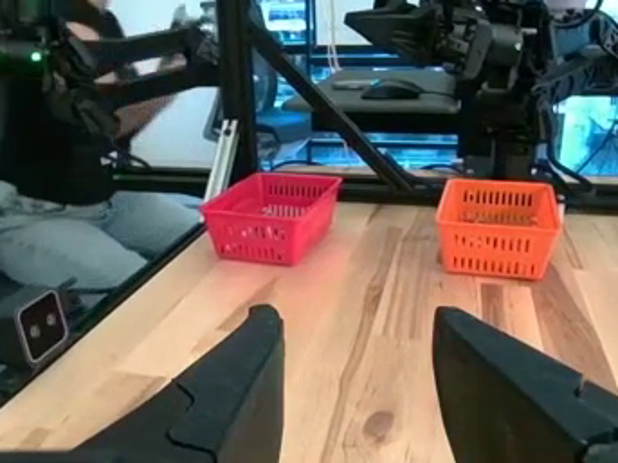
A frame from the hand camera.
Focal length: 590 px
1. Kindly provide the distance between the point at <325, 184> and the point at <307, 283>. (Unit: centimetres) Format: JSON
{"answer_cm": 17.1}
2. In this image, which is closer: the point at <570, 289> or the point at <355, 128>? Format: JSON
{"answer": "point at <570, 289>"}
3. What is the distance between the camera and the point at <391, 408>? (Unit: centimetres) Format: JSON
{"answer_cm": 38.1}
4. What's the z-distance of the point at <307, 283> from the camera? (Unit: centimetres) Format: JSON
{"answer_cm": 55.8}
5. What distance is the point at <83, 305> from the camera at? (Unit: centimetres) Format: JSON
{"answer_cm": 51.3}
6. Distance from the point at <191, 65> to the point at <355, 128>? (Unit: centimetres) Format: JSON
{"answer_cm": 24.6}
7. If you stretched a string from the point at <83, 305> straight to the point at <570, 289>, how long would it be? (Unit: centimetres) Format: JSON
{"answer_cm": 43.8}
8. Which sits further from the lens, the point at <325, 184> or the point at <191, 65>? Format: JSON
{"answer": "point at <191, 65>"}
